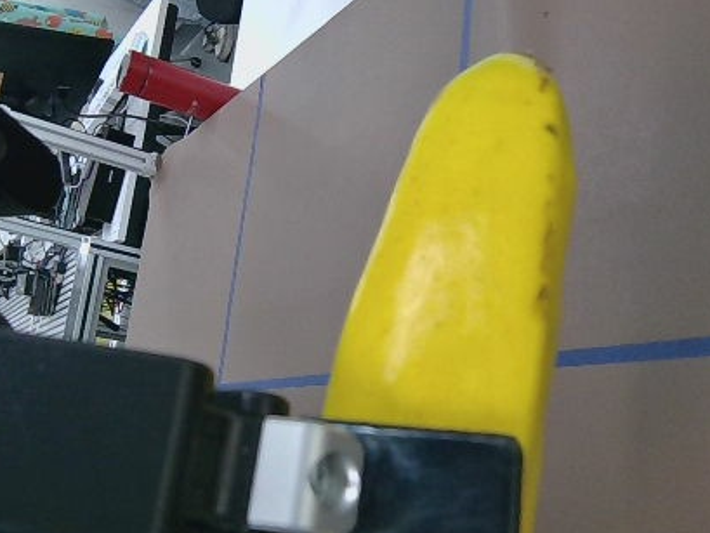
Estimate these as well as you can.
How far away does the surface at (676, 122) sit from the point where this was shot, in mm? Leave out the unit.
458
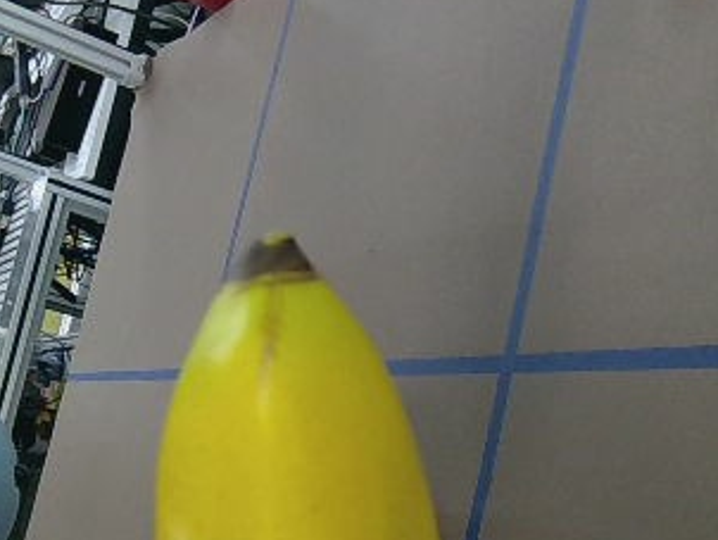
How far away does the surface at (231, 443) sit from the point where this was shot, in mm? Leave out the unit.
143
